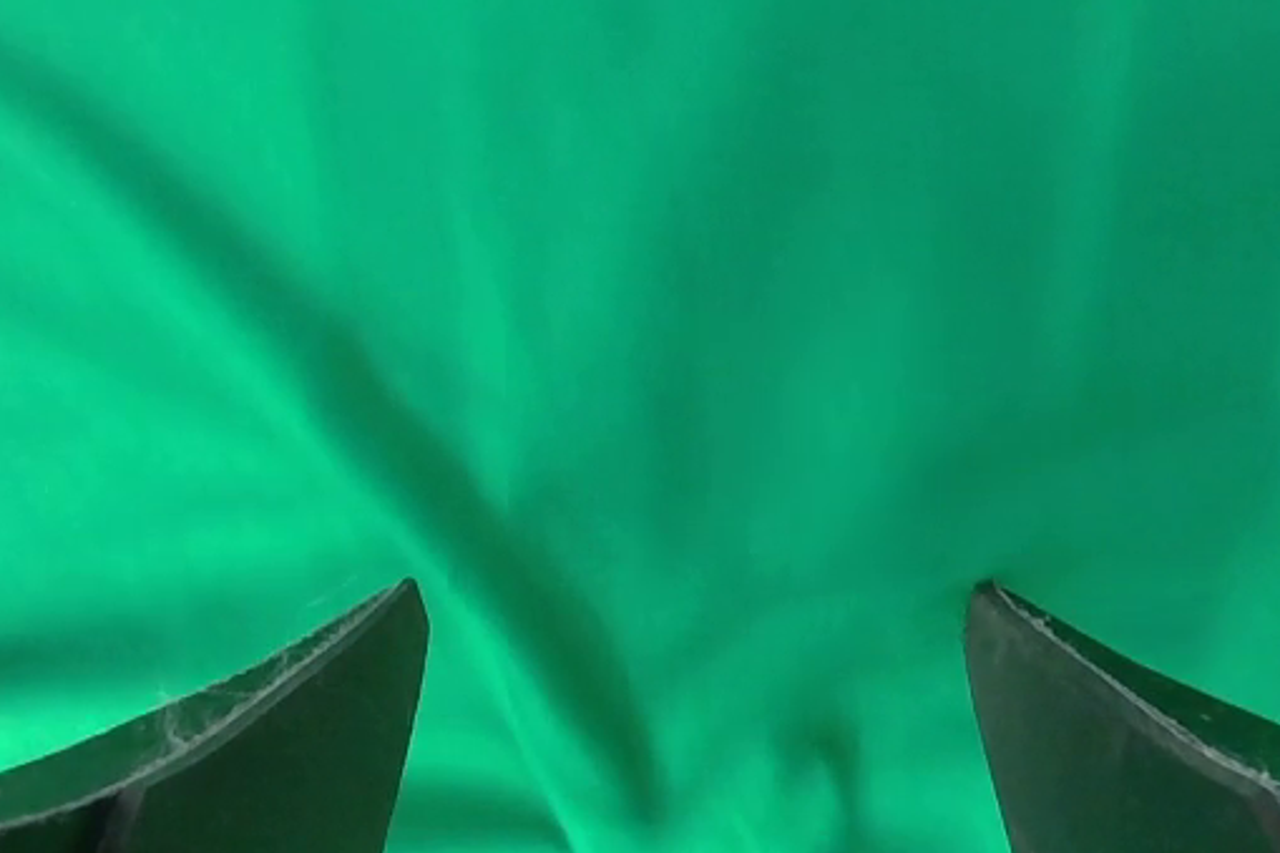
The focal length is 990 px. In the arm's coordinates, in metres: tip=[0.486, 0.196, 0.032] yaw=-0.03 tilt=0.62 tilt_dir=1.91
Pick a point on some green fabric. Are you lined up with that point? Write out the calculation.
Green fabric: pixel (700, 270)
Where the gripper would land if lowered straight down: (714, 576)
Offset right in the picture ≈ -0.001 m
Offset up in the picture ≈ 0.049 m
Picture right, in the arm's axes = (cos(yaw), sin(yaw)) = (cos(-0.03), sin(-0.03)) = (1.000, -0.030)
Picture up, in the arm's axes = (-sin(yaw), cos(yaw)) = (0.030, 1.000)
Move = offset right * picture right + offset up * picture up = -0.001 * (1.000, -0.030) + 0.049 * (0.030, 1.000) = (0.000, 0.049) m
Target = tip + move = (0.486, 0.196) + (0.000, 0.049) = (0.486, 0.245) m
Length of the move = sqrt(0.000^2 + 0.049^2) = 0.049 m
Lined up (within 0.02 m)? 0.049 >= 0.02, so no
